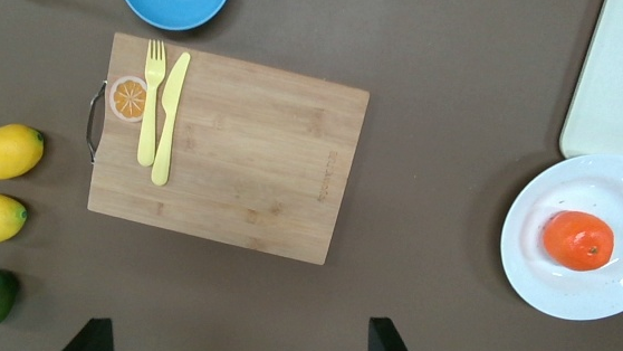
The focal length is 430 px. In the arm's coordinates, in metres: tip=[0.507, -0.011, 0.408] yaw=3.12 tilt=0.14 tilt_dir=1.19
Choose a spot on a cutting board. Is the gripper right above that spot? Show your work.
Cutting board: at (267, 136)
Going straight down, the gripper lands at: (276, 145)
Error right in the picture ≈ -0.010 m
Error up in the picture ≈ 0.011 m
Picture right, in the arm's axes = (cos(yaw), sin(yaw)) = (cos(3.12), sin(3.12)) = (-1.000, 0.022)
Picture up, in the arm's axes = (-sin(yaw), cos(yaw)) = (-0.022, -1.000)
Move = error right × picture right + error up × picture up = -0.010 × (-1.000, 0.022) + 0.011 × (-0.022, -1.000) = (0.010, -0.011) m
Goal = tip + move = (0.507, -0.011) + (0.010, -0.011) = (0.517, -0.022) m
Distance to move = √(0.010² + (-0.011)²) = 0.015 m
Lined up (within 0.02 m)? 0.015 < 0.02, so yes
